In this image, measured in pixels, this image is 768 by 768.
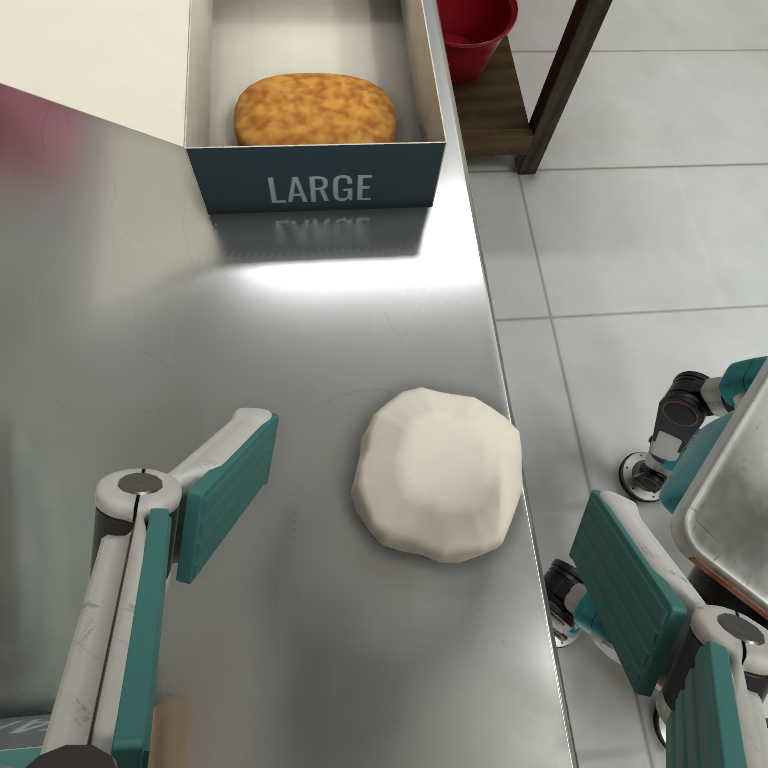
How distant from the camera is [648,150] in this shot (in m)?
1.410

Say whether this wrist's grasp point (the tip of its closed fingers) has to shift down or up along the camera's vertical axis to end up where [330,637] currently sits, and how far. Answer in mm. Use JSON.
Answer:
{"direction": "down", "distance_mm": 67}

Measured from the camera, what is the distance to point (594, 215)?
4.344 ft

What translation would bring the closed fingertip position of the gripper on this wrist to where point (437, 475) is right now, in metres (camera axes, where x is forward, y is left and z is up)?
(0.055, -0.009, -0.001)

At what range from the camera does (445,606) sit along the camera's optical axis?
236mm

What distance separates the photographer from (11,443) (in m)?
0.249

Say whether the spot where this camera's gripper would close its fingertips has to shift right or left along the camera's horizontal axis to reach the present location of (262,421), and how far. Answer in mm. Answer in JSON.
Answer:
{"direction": "left", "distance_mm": 49}

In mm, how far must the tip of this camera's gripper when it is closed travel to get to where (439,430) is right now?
64

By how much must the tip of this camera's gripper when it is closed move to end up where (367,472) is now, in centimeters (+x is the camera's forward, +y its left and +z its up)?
(6.2, 1.9, 0.0)

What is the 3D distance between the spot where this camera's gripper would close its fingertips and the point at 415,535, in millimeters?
59

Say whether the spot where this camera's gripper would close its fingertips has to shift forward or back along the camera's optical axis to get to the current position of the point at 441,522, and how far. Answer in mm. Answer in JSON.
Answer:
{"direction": "forward", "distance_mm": 52}

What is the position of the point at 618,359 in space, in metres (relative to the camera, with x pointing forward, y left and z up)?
(1.189, -0.495, 0.052)

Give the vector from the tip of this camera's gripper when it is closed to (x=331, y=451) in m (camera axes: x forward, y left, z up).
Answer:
(0.089, 0.036, 0.005)

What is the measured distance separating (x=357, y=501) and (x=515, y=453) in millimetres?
70

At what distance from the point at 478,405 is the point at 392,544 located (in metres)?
0.069

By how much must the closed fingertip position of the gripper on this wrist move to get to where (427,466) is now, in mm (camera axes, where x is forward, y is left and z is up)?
(56, -5, 3)

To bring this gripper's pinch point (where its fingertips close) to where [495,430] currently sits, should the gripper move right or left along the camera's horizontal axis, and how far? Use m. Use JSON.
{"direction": "right", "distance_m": 0.034}

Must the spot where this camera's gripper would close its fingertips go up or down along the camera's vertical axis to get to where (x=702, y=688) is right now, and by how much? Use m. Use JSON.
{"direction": "down", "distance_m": 0.020}

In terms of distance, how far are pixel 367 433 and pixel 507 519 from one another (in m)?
0.068

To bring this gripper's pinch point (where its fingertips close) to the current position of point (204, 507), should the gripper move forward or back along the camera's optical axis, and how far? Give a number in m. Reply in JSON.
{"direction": "back", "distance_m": 0.044}
